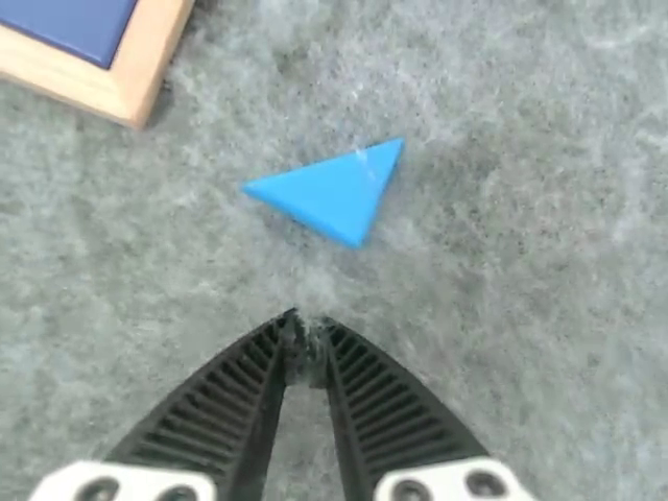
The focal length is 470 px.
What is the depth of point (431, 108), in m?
0.143
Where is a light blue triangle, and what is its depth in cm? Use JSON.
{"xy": [332, 190], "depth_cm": 12.5}
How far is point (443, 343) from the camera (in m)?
0.143
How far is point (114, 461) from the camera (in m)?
0.077
